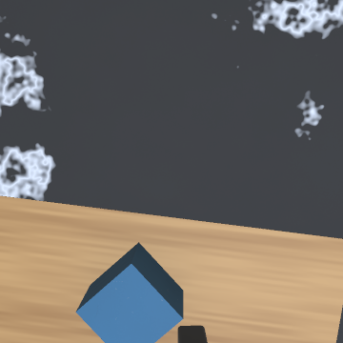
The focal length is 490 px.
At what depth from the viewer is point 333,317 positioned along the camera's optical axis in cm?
27.7

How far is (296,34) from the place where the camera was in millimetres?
258

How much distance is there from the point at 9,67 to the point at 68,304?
136 mm

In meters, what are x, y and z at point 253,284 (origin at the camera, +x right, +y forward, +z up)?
(0.046, 0.276, -0.064)

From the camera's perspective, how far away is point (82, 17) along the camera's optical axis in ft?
0.853

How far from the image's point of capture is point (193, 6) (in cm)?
25.8

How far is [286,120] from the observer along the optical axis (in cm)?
26.4

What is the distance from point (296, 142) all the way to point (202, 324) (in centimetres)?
11.5

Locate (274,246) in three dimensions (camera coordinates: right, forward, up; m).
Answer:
(0.057, 0.273, -0.042)

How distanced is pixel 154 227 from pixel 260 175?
65 millimetres

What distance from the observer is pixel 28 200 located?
0.897ft

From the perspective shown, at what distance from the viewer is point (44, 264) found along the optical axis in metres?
0.278

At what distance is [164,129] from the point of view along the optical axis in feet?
0.874

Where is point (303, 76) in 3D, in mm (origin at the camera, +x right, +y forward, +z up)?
(70, 261, 50)

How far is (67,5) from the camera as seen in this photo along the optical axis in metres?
0.259
